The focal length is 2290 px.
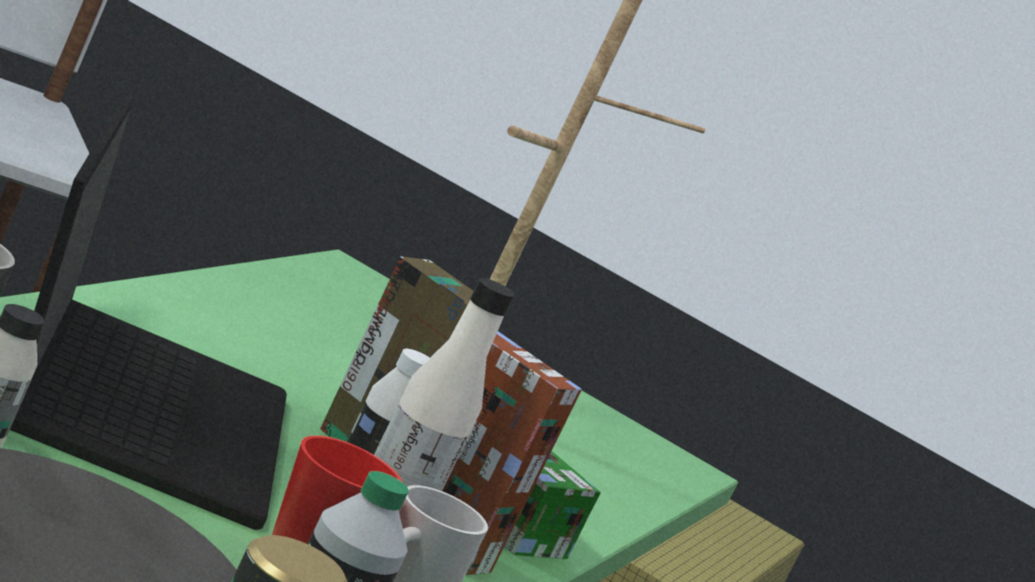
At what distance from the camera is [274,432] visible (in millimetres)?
1906

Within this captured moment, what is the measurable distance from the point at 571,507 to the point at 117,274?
262.3cm

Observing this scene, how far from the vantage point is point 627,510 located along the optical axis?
7.127ft

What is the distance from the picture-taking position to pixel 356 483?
1691mm

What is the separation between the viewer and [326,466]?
1.687 m

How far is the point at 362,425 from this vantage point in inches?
73.56

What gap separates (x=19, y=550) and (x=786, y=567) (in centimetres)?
191.8

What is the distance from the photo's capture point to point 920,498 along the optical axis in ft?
18.302

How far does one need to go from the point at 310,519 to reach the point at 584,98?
67.0 cm

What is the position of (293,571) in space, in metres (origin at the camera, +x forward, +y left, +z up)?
(1.373, 0.134, -0.168)

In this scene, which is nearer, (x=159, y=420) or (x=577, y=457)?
(x=159, y=420)

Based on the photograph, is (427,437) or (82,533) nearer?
(82,533)

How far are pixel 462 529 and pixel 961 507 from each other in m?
4.130

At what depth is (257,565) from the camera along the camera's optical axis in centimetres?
136.9

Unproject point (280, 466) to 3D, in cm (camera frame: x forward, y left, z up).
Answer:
(187.8, 19.4, -14.3)

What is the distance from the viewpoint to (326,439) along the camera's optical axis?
5.510 ft

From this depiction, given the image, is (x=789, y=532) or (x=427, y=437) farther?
(x=789, y=532)

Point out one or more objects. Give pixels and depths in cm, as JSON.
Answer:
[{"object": "laptop", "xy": [144, 383], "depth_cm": 187.8}]
